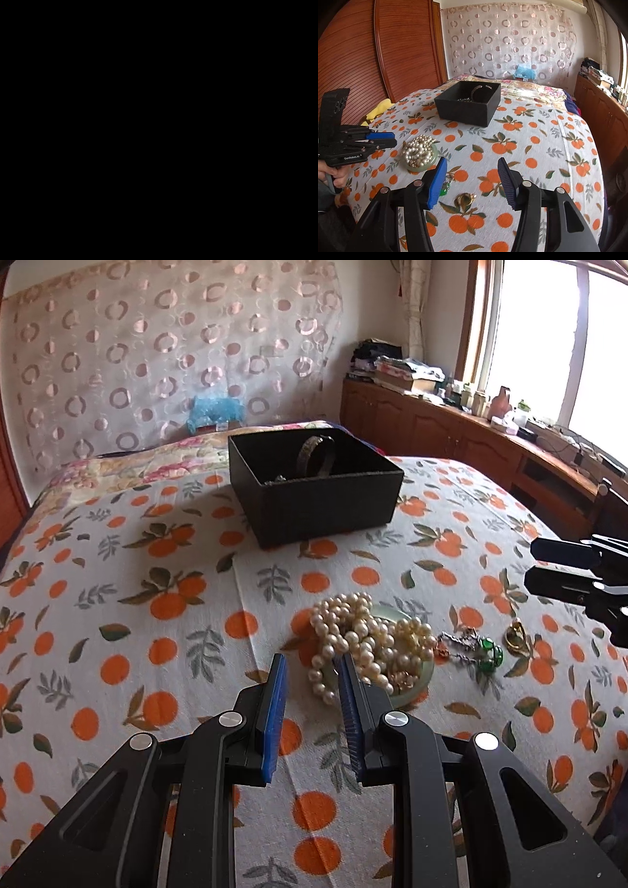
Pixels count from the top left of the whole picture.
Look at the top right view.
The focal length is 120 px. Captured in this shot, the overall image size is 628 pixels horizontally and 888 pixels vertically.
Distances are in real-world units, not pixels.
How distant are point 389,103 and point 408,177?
0.653 meters

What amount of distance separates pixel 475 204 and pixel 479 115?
0.533ft

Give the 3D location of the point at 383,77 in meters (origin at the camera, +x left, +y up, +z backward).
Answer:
(0.698, 0.422, -0.674)

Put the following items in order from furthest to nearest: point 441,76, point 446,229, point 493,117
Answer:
point 441,76 → point 493,117 → point 446,229

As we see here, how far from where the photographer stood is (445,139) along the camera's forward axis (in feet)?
0.773

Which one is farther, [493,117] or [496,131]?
[493,117]

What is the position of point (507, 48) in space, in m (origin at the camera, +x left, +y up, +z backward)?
(-0.571, 1.358, -1.569)

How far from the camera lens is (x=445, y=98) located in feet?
0.970

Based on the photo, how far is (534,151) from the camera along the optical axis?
0.192 meters

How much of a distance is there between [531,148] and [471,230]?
16.8 cm

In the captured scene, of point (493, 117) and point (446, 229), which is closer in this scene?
point (446, 229)

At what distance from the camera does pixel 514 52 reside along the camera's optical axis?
5.161ft

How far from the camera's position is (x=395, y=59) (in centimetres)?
72.1

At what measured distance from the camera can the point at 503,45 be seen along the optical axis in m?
1.556

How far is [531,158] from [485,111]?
122 millimetres

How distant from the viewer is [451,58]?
2019 millimetres

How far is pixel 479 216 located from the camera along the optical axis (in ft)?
0.405
